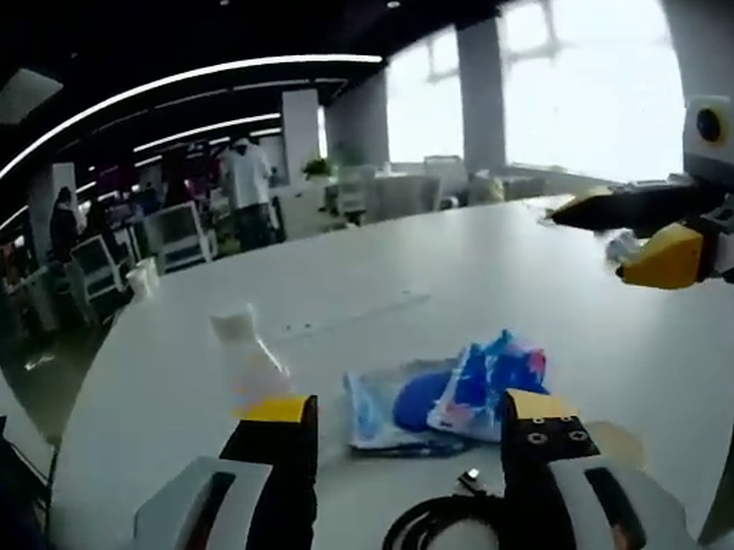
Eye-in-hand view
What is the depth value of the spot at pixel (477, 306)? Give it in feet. 1.6 ft
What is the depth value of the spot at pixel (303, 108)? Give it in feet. 15.9 ft
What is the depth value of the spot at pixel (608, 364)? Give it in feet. 0.9 ft
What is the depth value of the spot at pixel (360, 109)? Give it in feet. 15.4 ft
